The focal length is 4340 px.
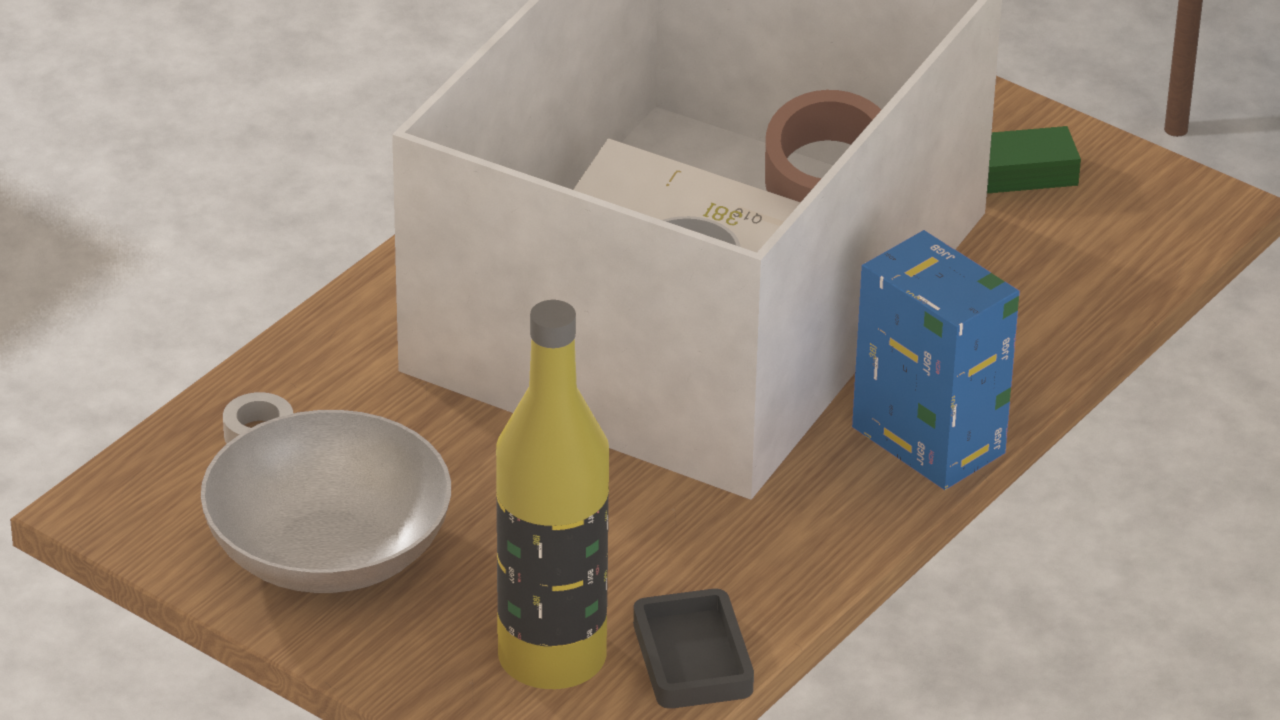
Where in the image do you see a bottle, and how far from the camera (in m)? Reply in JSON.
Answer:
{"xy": [552, 518], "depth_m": 2.904}

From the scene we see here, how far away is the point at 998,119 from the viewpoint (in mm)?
3535

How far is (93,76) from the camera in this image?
16.934ft

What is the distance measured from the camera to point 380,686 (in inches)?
118.17

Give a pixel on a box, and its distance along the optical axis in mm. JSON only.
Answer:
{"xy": [934, 358], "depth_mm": 3112}

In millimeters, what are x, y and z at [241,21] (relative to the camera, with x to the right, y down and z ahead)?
(-483, -410, 5256)

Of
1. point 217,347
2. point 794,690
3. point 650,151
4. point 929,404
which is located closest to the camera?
point 929,404

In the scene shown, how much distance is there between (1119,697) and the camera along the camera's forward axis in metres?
4.35

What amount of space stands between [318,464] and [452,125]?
0.890 feet

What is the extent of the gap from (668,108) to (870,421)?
43.7cm

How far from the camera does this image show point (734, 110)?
11.474 ft

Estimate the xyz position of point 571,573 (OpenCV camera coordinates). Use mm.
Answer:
(-46, 145, 2938)

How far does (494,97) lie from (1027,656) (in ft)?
4.40

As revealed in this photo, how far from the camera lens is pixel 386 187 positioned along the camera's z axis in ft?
16.40

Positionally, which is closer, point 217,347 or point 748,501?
point 748,501

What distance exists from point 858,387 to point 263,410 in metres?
0.44

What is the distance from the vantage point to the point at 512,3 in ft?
17.37

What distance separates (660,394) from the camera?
3147 millimetres

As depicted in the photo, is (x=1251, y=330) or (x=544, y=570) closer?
(x=544, y=570)
